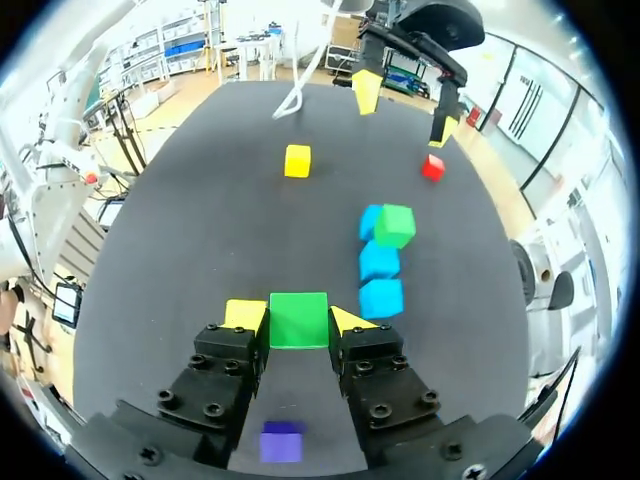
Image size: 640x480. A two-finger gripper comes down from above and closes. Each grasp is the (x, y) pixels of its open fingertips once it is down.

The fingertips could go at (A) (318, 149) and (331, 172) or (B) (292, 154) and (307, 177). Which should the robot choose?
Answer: B

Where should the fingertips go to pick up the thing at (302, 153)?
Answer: [[277, 164], [316, 167]]

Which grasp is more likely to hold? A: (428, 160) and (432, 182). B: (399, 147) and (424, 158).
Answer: A

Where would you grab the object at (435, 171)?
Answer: [[418, 165], [443, 177]]

